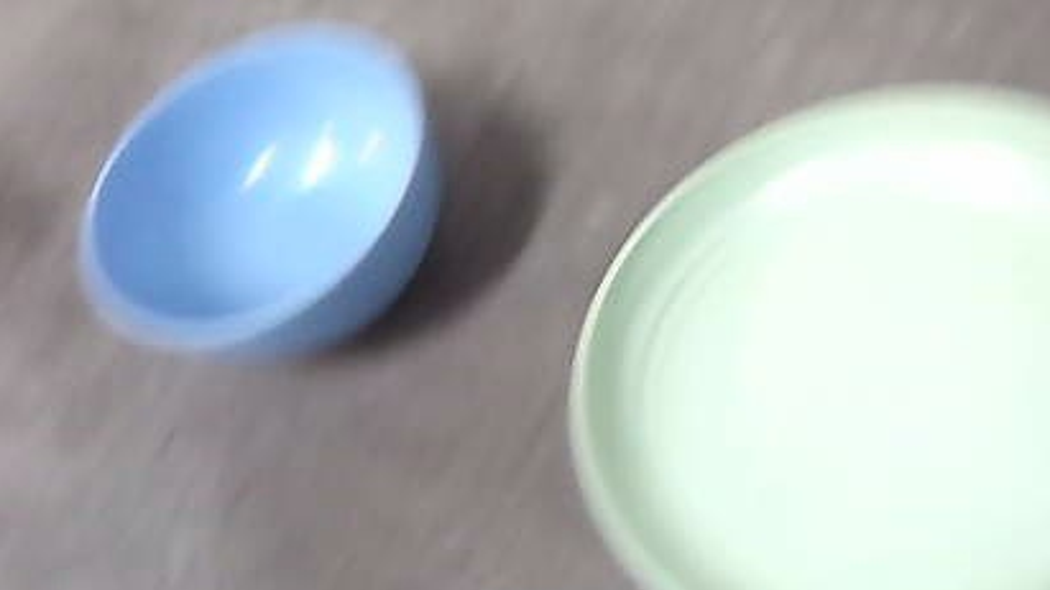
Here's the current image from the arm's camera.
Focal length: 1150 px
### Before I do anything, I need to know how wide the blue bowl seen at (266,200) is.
Somewhere near 13.1 centimeters.

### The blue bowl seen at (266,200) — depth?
The camera is 46.3 centimeters from the blue bowl seen at (266,200).

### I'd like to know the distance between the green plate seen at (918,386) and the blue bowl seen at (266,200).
They're about 27.1 centimeters apart.

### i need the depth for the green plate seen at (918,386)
Close to 36.1 centimeters.

